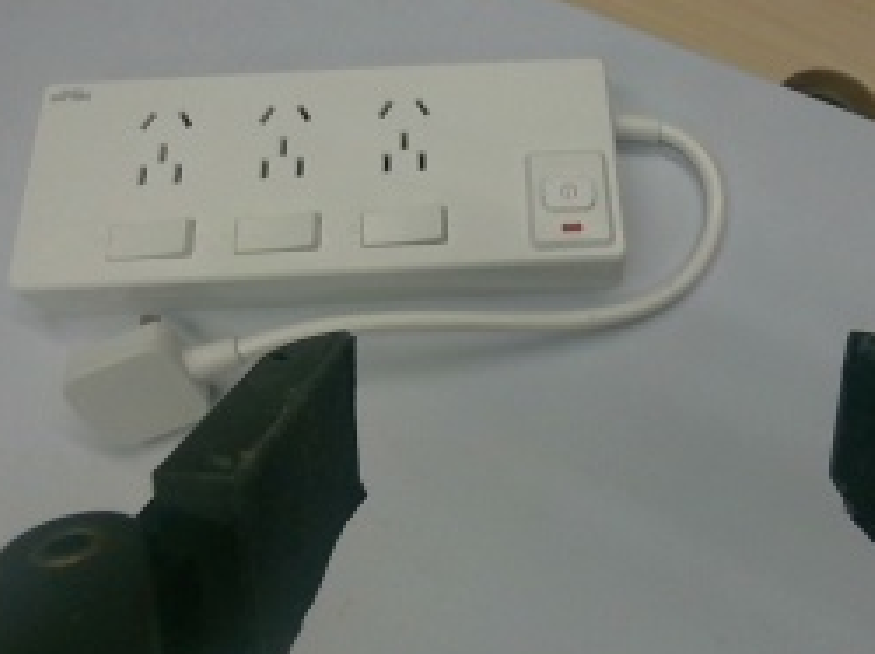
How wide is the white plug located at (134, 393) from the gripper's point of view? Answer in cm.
3.6 cm.
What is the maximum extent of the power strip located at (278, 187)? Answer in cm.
20.9 cm.
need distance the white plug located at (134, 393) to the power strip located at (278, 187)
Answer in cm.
8.5 cm.
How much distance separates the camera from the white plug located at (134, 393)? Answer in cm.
24.3 cm.
